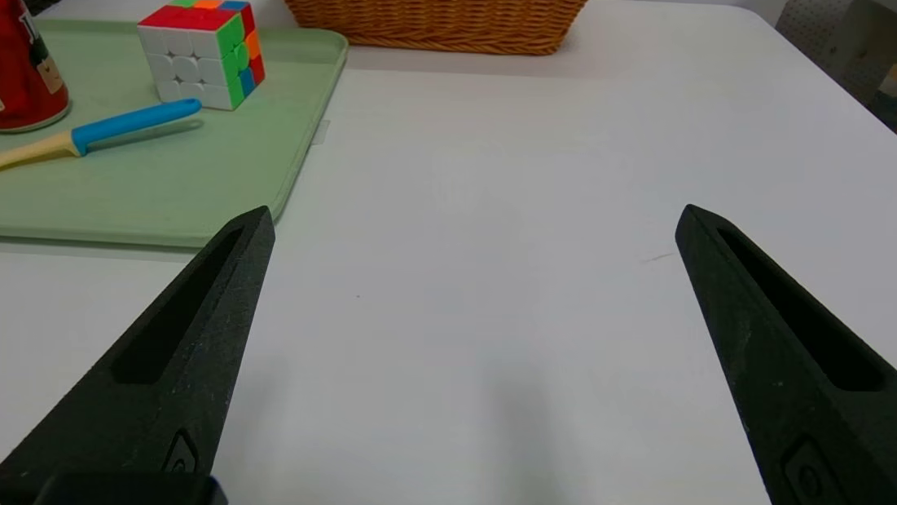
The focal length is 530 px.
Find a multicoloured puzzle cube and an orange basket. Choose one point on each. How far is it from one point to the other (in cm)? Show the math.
Multicoloured puzzle cube: pixel (200, 43), depth ~ 33.4 cm
Orange basket: pixel (476, 0), depth ~ 40.9 cm
Offset across the image ~ 19.2 cm
Depth offset = 40.9 - 33.4 = 7.5 cm
Straight-line distance = sqrt(offset across the image**2 + depth offset**2) = sqrt(19.2**2 + 7.5**2) = 20.6 cm
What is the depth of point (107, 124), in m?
0.32
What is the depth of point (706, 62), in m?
0.45
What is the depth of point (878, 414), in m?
0.07
